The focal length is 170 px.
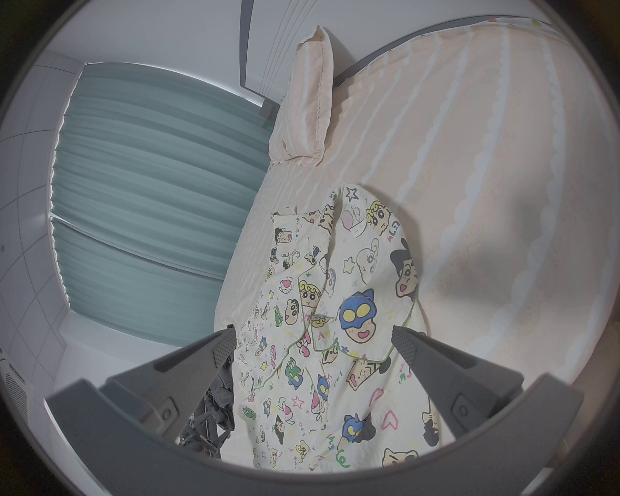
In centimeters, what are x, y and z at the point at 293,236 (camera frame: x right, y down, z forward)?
(-3.5, -2.5, 35.5)

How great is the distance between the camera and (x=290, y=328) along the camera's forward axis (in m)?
0.284

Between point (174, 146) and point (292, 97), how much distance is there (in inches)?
51.61

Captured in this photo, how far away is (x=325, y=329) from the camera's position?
21.4 cm

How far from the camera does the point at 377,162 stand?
9.15 inches

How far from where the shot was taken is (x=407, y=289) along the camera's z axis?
134 mm

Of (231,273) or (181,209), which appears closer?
(231,273)

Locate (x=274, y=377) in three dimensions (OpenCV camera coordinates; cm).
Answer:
(-7.2, 26.4, 28.6)

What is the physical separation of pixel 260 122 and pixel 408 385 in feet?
5.804

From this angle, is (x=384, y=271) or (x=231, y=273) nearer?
(x=384, y=271)

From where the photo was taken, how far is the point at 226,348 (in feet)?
0.261

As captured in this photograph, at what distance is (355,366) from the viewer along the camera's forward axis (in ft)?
0.499

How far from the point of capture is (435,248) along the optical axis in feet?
0.451

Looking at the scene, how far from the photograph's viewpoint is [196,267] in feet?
5.118

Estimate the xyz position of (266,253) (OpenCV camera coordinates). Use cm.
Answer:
(-14.2, 1.6, 54.1)

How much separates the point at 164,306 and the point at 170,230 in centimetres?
108.1

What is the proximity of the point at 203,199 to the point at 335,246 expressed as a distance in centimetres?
153.1

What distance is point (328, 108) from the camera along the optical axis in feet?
1.244

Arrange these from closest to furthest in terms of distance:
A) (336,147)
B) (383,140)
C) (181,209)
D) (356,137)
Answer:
(383,140) → (356,137) → (336,147) → (181,209)

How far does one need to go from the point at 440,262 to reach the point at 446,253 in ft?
0.033

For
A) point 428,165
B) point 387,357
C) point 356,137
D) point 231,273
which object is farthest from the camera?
point 231,273

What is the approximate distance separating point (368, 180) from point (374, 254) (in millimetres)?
128

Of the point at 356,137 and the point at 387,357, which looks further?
the point at 356,137
